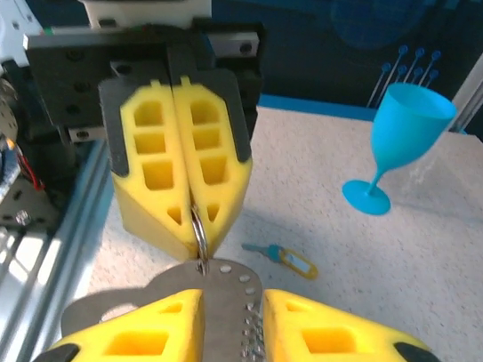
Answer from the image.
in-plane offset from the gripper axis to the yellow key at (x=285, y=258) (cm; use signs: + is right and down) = [6.3, 19.3]
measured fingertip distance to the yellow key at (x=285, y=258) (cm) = 32.7
